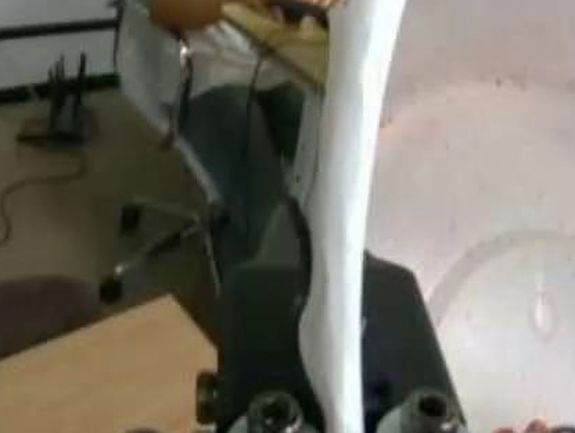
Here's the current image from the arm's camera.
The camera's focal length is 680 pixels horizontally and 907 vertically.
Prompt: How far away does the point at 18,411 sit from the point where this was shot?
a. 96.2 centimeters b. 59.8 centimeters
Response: b.

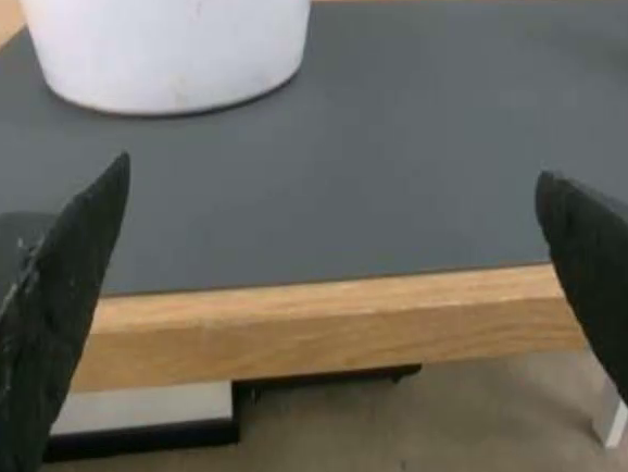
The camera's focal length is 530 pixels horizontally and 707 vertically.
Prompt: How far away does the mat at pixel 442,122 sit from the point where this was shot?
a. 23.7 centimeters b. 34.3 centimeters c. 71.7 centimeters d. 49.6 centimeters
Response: b.

